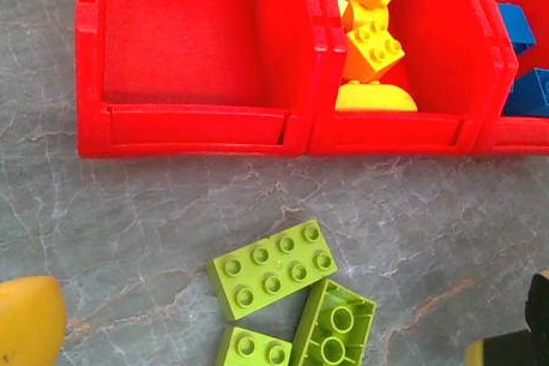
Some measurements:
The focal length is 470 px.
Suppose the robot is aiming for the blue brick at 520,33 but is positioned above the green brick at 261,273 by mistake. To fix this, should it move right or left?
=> Right.
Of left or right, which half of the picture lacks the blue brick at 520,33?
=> Left.
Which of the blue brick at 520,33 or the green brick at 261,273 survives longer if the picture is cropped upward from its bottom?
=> The blue brick.
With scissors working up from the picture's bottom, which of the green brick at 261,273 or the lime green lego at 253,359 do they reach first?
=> The lime green lego.
